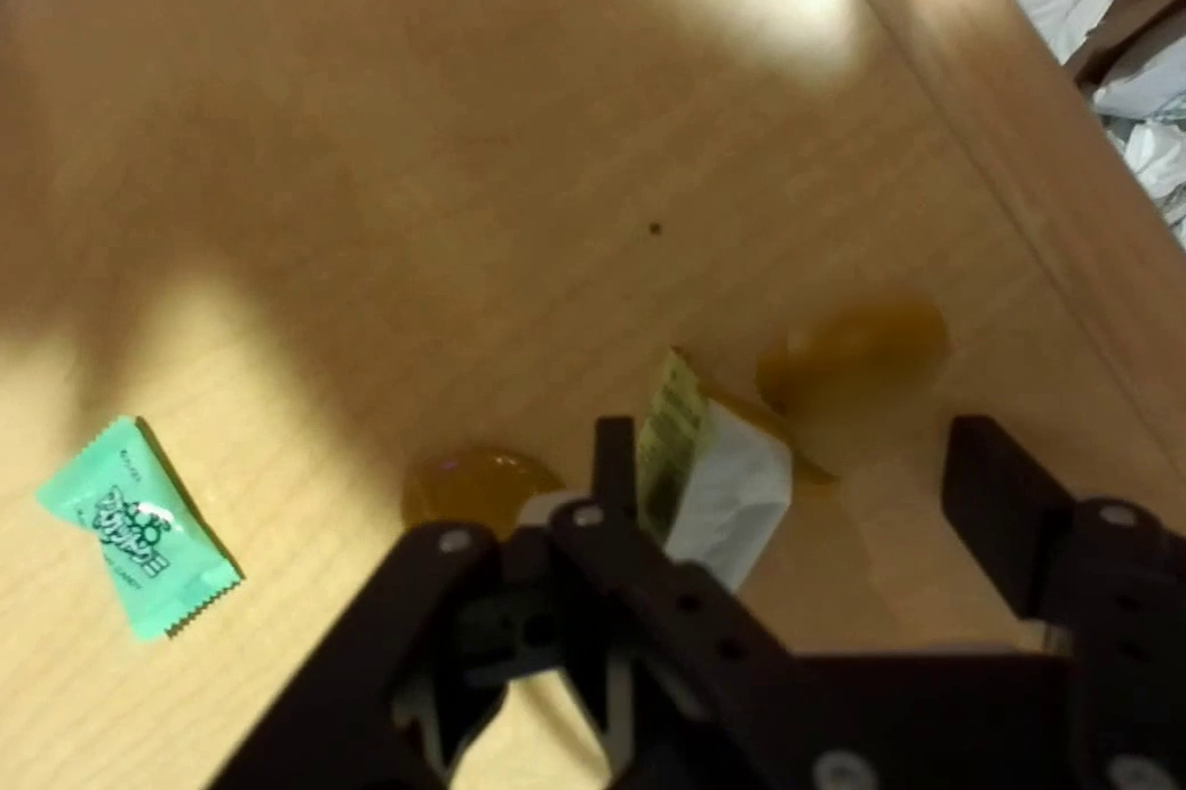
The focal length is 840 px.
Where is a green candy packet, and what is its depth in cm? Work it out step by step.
Position in the image: (141, 528)
Edge pixels: (82, 449), (200, 612)
Apparent size = sqrt((200 - 82)**2 + (612 - 449)**2) = 201 px
Actual size ~ 5.8 cm
Distance = focal length * actual size / apparent size = 840 * 5.8 / 201 = 24.2 cm
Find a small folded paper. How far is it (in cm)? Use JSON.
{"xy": [737, 488], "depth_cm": 16.1}
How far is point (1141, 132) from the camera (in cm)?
46.5
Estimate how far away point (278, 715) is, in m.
0.084
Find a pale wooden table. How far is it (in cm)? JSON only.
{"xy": [456, 248], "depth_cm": 20.4}
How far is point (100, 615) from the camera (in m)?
0.257
